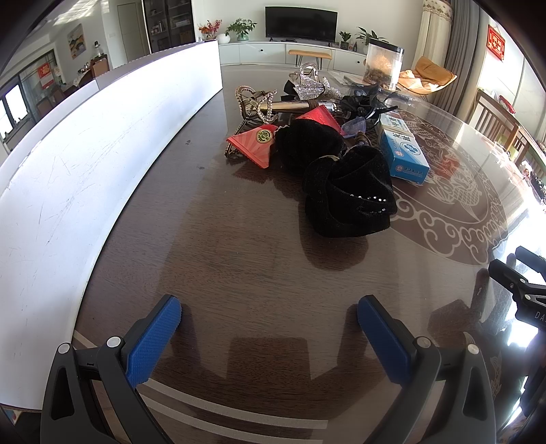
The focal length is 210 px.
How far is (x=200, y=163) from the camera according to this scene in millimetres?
186

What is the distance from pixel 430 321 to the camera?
105mm

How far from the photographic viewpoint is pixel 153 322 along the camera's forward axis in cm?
8.0

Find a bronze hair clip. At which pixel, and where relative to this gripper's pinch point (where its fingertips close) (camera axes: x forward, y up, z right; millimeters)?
(253, 99), offset (38, 166, -13)

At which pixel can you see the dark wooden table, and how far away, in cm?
(211, 239), 14.1 cm

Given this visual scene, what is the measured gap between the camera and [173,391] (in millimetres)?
88

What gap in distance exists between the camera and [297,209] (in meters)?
0.15

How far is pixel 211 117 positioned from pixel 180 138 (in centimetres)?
5.7

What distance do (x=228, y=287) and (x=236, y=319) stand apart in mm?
21

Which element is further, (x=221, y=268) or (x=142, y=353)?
(x=221, y=268)

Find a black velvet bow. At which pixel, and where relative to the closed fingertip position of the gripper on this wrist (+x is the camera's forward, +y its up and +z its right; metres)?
(348, 191), offset (-0.016, 0.061, 0.047)

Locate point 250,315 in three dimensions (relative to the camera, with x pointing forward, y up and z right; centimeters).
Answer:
(11.4, -4.5, -0.9)

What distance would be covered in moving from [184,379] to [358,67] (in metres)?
3.05

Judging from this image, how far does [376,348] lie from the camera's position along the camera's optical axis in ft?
0.27

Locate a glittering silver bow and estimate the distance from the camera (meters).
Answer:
(310,87), 0.213 meters

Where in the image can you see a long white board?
[85,164]

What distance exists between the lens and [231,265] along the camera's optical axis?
0.430 ft

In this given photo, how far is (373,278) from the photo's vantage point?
124 mm

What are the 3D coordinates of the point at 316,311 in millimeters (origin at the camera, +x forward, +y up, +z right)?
(115, -43, 28)

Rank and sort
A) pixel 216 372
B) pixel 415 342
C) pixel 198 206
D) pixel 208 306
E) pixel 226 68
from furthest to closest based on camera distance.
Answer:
pixel 226 68
pixel 198 206
pixel 208 306
pixel 216 372
pixel 415 342

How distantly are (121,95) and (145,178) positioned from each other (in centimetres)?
9.0
